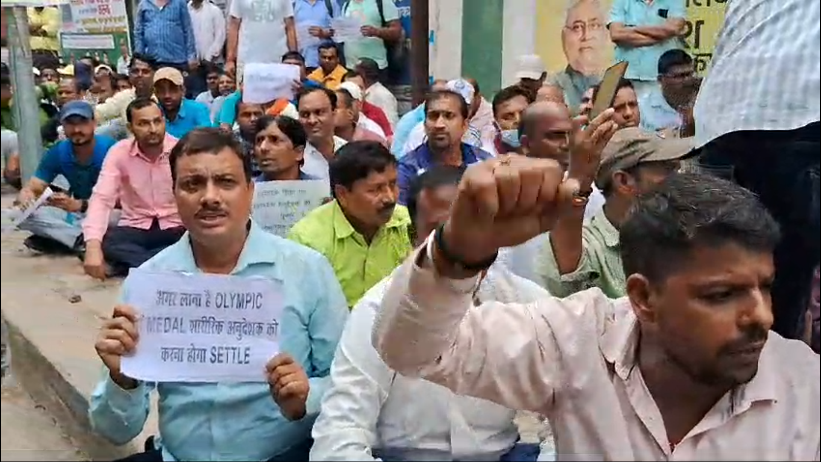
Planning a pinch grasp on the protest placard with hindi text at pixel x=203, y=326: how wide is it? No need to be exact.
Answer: approximately 0.3 metres
